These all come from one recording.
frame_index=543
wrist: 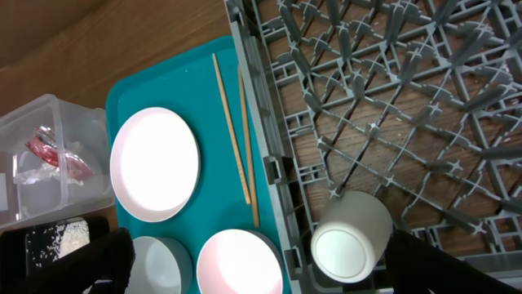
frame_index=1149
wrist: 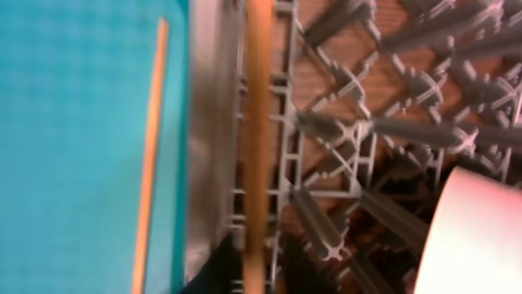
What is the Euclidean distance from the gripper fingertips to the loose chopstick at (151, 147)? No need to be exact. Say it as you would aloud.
Five inches
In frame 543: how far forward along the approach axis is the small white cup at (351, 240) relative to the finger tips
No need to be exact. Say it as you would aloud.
Four inches
